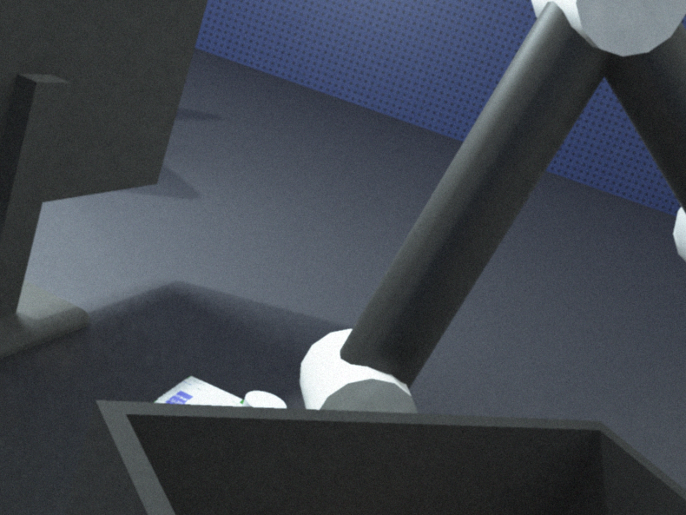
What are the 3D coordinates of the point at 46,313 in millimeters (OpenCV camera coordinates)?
(-342, 64, 1065)

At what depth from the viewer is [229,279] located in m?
1.395

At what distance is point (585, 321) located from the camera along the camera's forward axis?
1.819 metres

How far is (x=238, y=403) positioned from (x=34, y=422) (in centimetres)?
19.1

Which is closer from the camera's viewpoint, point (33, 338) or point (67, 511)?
point (67, 511)

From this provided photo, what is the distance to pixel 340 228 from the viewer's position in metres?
1.879

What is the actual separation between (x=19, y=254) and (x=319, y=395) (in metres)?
0.424

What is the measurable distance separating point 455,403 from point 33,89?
2.169ft

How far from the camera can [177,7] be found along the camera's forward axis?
3.743 ft

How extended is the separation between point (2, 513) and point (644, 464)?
0.495 m

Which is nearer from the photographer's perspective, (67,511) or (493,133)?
(67,511)

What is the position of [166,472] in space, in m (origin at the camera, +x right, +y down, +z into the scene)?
(-0.101, 0.122, 0.527)

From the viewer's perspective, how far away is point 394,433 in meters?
0.599

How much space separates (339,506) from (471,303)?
43.63 inches

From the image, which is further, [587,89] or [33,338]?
[33,338]

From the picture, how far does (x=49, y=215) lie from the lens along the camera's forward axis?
1.401 meters

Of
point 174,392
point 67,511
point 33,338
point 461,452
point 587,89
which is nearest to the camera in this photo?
point 67,511

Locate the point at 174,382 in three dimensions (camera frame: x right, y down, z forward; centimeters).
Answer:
(-18.8, 13.9, 102.9)

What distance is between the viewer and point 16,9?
888 mm

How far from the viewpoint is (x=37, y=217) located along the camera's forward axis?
1.006 metres

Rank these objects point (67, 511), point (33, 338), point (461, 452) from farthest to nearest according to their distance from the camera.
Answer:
point (33, 338), point (461, 452), point (67, 511)

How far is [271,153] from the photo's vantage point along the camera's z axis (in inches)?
92.68

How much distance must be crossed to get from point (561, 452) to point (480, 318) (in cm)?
93.4
